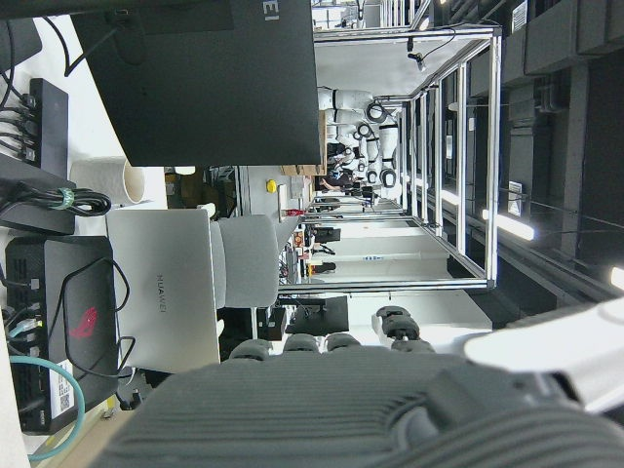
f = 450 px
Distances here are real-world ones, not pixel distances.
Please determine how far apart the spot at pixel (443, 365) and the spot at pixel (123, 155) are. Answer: Just about 863 mm.
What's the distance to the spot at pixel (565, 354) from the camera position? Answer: Looks like 233 mm.
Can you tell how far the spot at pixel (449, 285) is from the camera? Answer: That's 1926 mm.
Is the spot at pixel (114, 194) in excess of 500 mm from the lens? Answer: yes
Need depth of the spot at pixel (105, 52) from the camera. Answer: I'd estimate 630 mm.
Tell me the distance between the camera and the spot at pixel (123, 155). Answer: Depth: 851 mm.
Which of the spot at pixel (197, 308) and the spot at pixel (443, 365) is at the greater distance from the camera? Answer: Looks like the spot at pixel (197, 308).
